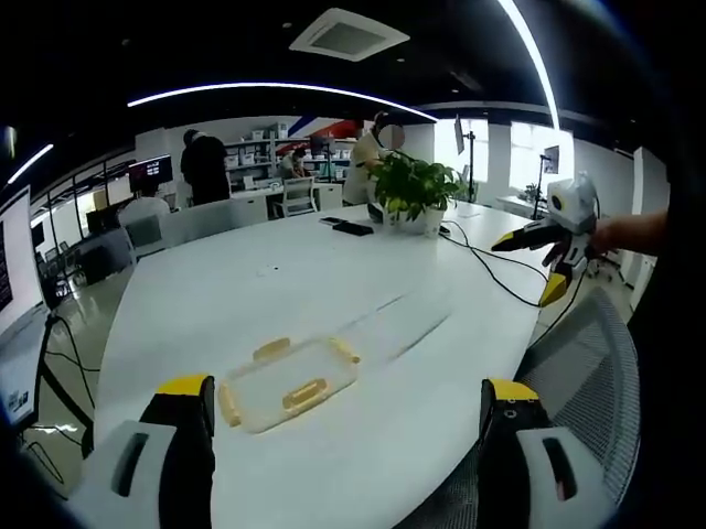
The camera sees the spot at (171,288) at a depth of 51.4 cm.
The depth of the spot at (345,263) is 63.5 cm.
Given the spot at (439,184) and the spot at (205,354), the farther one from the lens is the spot at (439,184).
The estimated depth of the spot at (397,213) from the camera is 90.2 cm.
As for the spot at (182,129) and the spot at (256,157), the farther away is the spot at (256,157).
